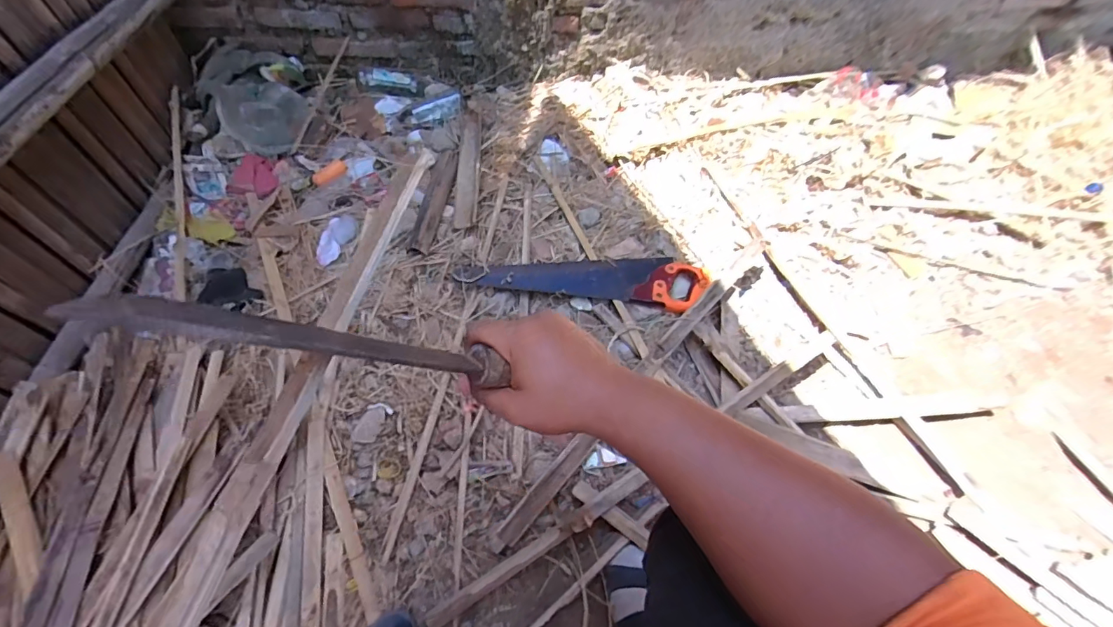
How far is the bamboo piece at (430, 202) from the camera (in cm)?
106.6
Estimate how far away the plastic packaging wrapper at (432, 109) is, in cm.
127.2
